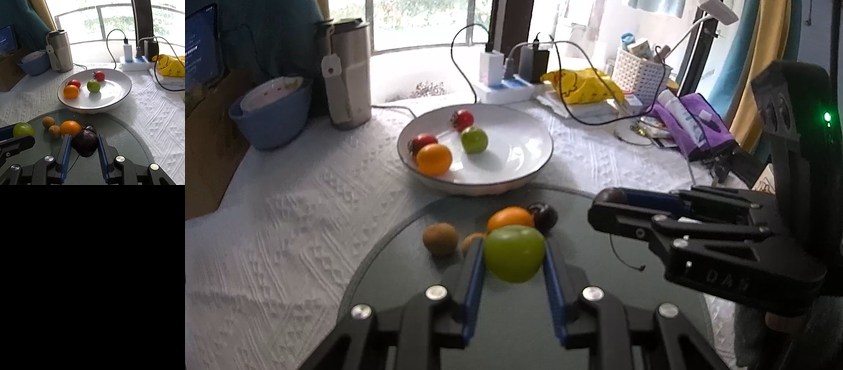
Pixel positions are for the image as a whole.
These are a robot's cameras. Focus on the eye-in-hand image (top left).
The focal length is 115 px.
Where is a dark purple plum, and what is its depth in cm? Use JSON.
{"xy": [85, 143], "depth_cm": 10.8}
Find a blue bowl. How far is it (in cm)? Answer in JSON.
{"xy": [35, 63], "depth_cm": 40.3}
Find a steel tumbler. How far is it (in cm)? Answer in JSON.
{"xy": [60, 51], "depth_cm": 36.3}
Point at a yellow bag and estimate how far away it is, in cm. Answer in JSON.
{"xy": [176, 65], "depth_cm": 20.8}
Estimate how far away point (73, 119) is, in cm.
23.6
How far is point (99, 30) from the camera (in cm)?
153.6
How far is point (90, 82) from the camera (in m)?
0.264
